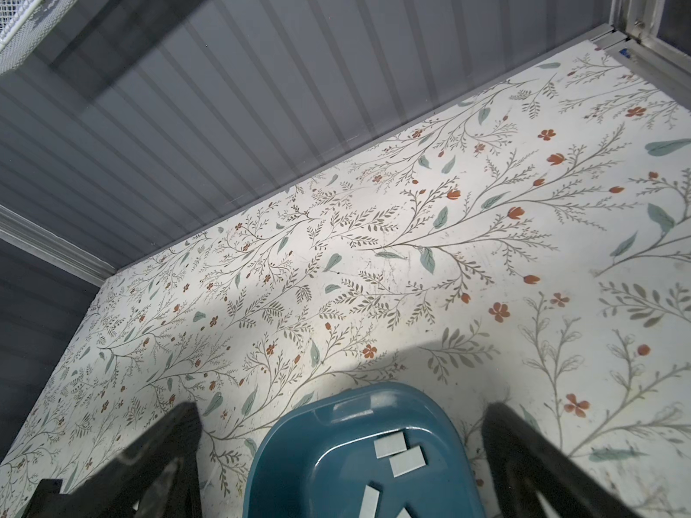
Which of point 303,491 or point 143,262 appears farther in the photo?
point 143,262

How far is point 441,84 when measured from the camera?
468mm

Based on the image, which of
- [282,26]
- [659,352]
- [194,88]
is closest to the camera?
[659,352]

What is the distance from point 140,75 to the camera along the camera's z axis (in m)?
0.452

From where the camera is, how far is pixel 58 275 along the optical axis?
74.4 centimetres

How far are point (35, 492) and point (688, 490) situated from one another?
16.46 inches

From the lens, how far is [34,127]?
0.515 metres

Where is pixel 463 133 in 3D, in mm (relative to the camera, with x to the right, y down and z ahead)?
(164, -164, 404)

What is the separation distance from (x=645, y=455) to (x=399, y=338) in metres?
0.175

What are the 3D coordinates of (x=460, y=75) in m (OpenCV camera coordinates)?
(0.182, -0.272, 0.458)

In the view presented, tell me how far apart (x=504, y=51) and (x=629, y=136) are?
23.4 centimetres

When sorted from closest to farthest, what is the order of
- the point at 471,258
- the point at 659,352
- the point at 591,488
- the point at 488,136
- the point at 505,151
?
1. the point at 591,488
2. the point at 659,352
3. the point at 471,258
4. the point at 505,151
5. the point at 488,136

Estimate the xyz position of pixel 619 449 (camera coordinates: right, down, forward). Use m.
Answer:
(0.172, 0.112, 0.187)

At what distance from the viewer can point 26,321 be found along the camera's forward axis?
2.192 ft

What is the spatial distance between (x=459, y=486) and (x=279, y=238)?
1.266ft

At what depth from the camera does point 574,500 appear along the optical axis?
63 mm

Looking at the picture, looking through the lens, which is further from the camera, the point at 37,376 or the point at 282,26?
the point at 37,376

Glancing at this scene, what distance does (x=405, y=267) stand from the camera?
0.337 meters

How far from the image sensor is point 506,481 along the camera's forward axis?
0.287 ft

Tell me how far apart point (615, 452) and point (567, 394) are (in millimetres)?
35

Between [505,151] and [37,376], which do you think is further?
[37,376]

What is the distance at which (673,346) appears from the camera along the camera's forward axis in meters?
0.199

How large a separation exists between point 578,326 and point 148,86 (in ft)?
2.084
